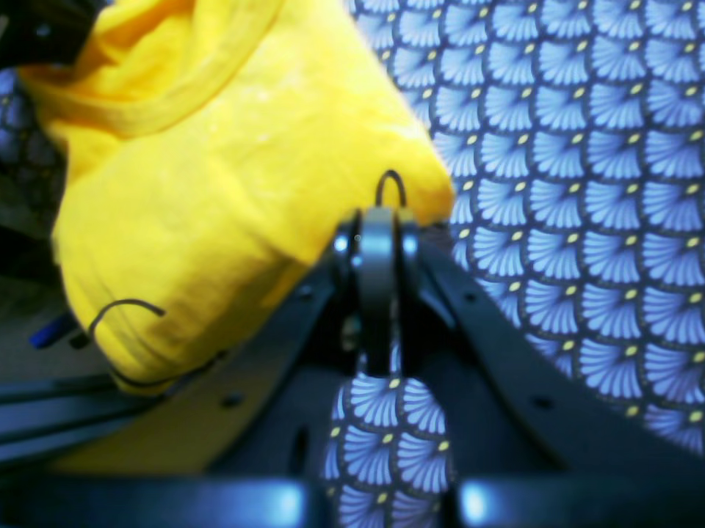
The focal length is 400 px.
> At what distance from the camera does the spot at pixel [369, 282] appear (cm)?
9.3 centimetres.
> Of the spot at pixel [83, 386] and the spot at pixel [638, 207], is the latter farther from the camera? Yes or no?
No.
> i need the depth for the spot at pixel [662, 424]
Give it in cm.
17.4 centimetres.
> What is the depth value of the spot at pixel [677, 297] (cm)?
18.3 centimetres.
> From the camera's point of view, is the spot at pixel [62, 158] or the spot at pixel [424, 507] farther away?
The spot at pixel [62, 158].
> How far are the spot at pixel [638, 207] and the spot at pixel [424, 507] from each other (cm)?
18.7 centimetres.
